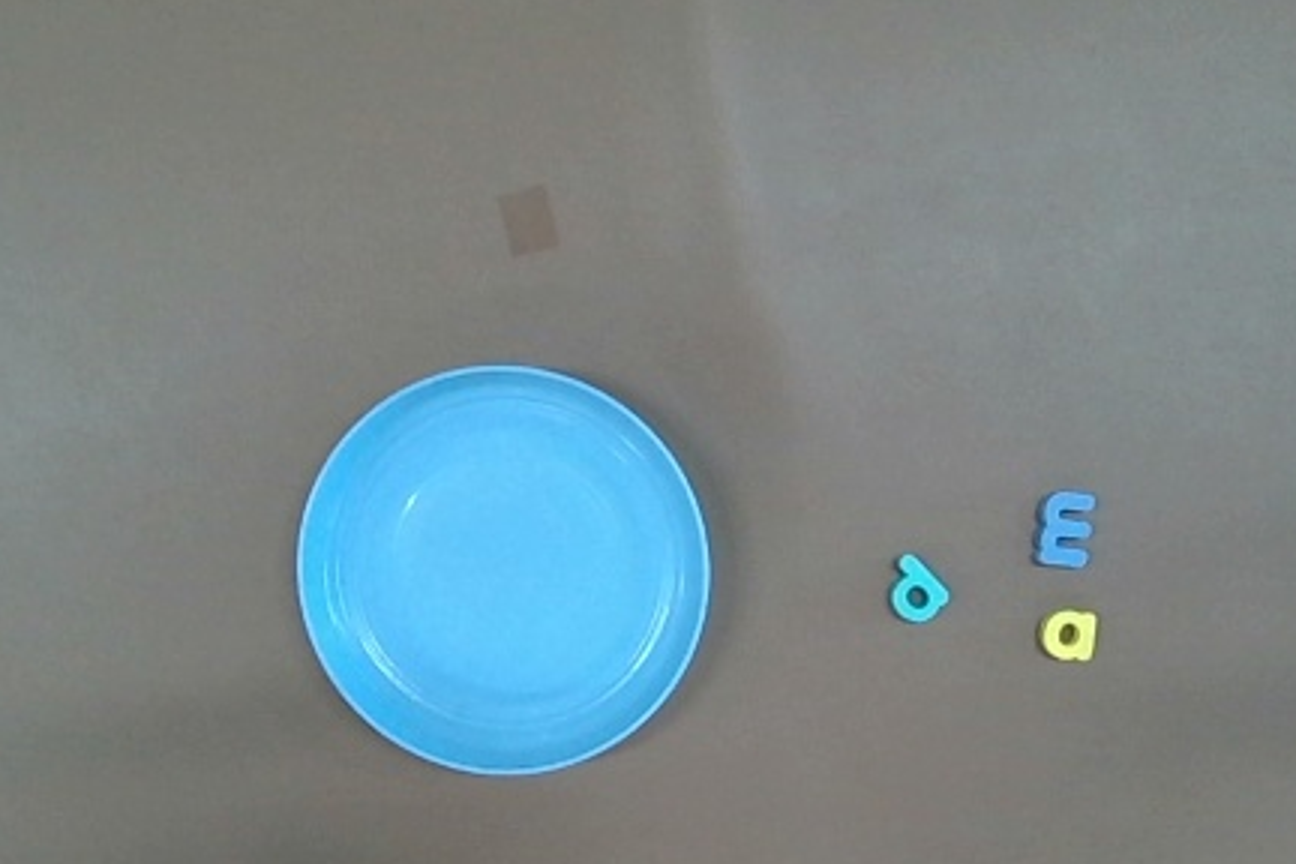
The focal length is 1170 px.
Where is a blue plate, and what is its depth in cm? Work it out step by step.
Position in the image: (502, 571)
Endpoints: (298, 571), (712, 571)
Apparent span = 712 − 298 = 414 px
Actual span ≈ 19.7 cm
Depth = focal length × actual span ÷ apparent span = 1170 × 19.7 ÷ 414 = 55.7 cm
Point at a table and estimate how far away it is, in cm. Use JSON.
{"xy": [16, 139], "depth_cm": 55.7}
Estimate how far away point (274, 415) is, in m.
0.57
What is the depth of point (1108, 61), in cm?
54.3
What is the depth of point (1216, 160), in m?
0.55
